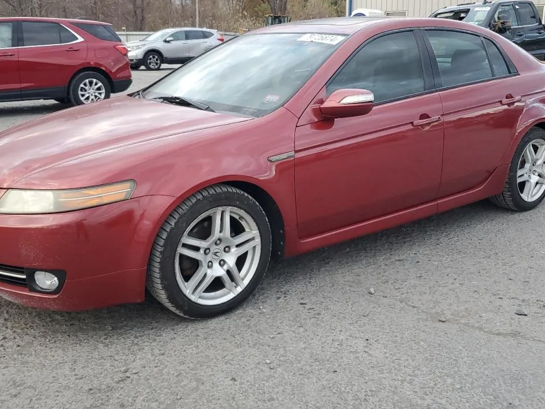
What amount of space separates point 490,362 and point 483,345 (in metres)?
0.16

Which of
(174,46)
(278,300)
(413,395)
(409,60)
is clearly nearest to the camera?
(413,395)

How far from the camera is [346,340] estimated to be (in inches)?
115

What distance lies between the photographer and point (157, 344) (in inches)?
114

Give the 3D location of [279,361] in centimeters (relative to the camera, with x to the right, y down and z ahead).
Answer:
(3, 70, 275)

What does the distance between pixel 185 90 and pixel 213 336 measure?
69.0 inches

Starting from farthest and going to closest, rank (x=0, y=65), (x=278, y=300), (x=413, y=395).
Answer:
(x=0, y=65)
(x=278, y=300)
(x=413, y=395)

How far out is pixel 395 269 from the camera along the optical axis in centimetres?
378

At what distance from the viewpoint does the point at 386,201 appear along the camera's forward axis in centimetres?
378

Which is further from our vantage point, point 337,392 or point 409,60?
point 409,60

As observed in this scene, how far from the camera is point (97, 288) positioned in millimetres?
2802

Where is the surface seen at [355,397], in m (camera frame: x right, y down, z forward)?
(0.34, 0.78, 2.49)

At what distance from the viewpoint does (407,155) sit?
379cm

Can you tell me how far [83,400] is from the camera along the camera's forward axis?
247 centimetres

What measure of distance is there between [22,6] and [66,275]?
1603 inches

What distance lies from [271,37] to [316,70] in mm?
762

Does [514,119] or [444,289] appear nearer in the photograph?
[444,289]

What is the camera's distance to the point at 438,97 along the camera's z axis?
13.1 ft

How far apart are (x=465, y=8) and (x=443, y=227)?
32.7 feet

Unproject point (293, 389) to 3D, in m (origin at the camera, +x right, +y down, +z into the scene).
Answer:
(0.09, 0.76, 2.54)

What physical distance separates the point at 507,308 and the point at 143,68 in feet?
67.2

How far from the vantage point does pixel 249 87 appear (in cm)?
366

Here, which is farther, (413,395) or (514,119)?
(514,119)
